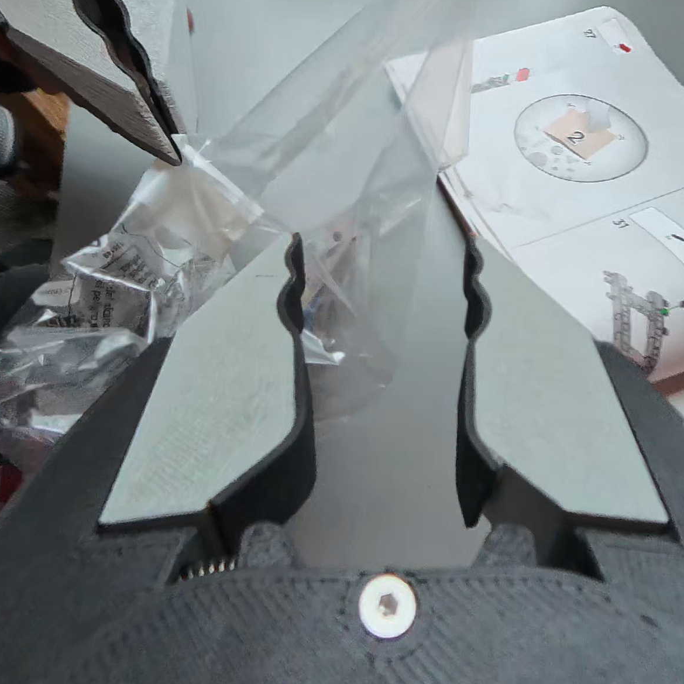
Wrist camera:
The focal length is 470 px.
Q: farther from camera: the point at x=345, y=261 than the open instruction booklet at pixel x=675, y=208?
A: No
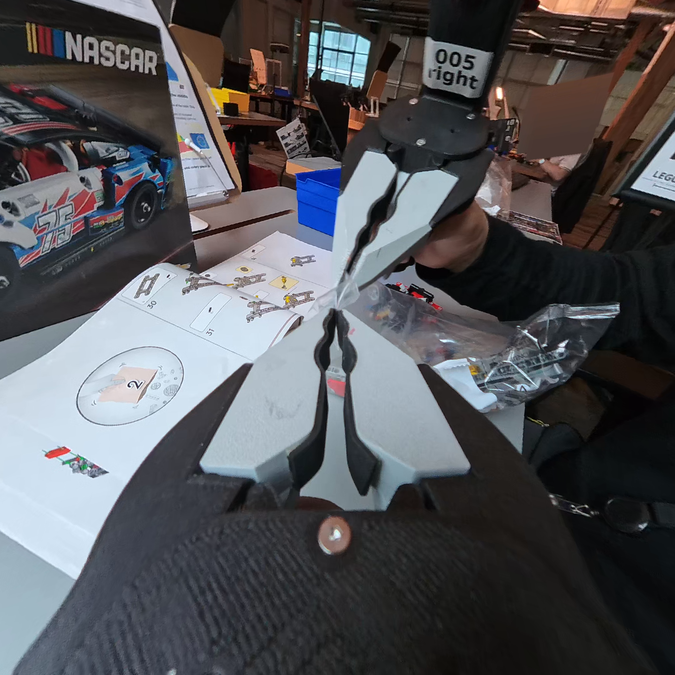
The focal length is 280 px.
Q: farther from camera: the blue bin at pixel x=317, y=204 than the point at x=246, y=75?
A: No
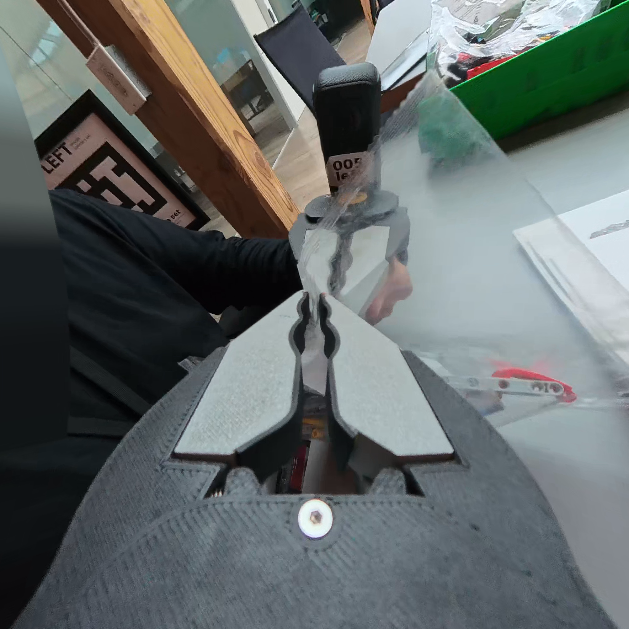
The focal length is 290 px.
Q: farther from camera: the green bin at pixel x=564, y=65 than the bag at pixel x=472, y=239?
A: Yes
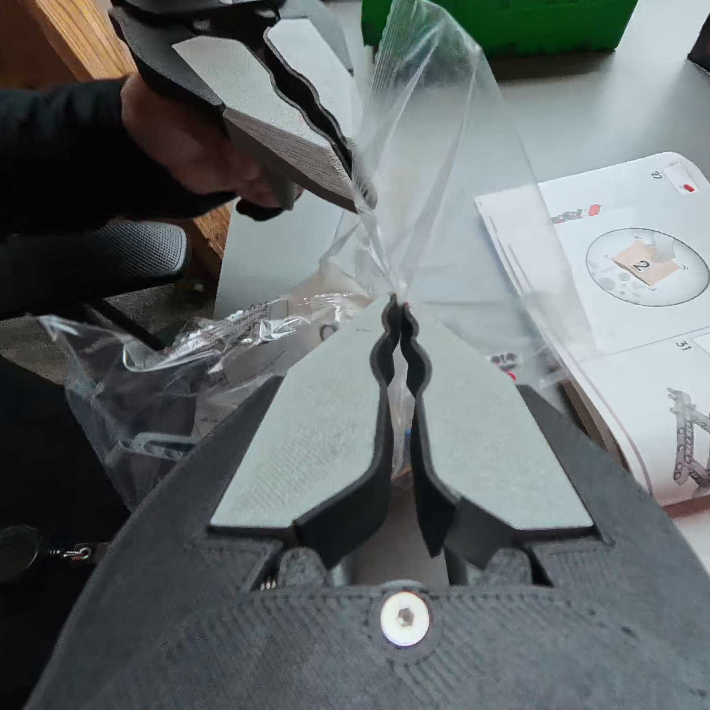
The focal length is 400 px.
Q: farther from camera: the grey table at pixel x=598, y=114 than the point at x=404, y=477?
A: Yes
